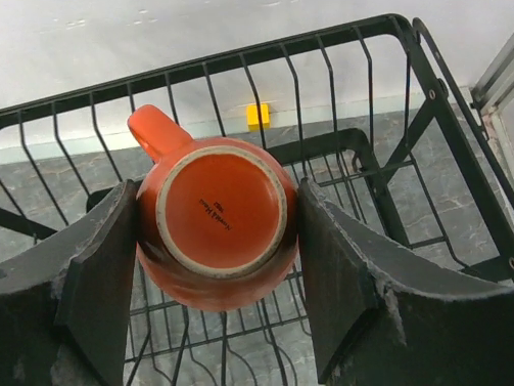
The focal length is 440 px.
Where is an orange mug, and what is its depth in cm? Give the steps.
Pixel: (217, 194)
Edge pixels: (210, 139), (223, 309)
Size in pixels = sqrt((223 - 210)^2 + (309 - 139)^2) = 170 px
Real size ≈ 5.1 cm
Depth = focal length * real size / size in pixels = 440 * 5.1 / 170 = 13.2 cm
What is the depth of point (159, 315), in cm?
43.3
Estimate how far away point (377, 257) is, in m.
0.083
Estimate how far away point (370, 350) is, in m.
0.075
